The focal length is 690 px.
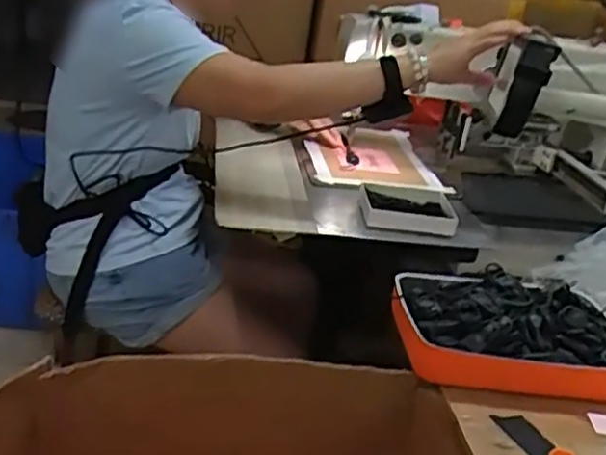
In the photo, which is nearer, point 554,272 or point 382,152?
point 554,272

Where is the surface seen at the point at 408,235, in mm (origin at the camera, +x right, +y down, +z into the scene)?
(151, 12, 997)

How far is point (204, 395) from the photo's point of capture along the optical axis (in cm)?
75.5

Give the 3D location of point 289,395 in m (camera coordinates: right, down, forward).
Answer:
(-0.015, 0.188, 0.766)

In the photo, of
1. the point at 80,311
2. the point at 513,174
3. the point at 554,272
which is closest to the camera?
the point at 554,272

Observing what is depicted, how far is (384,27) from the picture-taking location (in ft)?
3.943

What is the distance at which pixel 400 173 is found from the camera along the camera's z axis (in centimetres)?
122.9

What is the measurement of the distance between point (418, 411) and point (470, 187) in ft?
2.035

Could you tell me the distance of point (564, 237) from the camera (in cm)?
106.9

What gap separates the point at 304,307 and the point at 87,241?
0.433m

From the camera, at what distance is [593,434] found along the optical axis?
0.720 meters

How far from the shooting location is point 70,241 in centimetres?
112.0

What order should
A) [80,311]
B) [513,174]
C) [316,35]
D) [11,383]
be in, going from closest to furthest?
[11,383], [80,311], [513,174], [316,35]

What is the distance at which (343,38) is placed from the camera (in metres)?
1.198

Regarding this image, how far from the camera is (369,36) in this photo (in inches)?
47.16

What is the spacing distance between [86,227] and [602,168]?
0.933 metres

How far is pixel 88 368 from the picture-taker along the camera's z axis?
701 mm

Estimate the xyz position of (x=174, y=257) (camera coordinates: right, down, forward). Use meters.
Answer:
(-0.221, 0.052, 1.175)

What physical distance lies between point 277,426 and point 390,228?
348 millimetres

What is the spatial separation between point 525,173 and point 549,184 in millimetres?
57

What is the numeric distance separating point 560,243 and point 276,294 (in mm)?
515

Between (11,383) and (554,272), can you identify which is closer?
(11,383)

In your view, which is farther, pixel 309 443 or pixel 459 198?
pixel 459 198
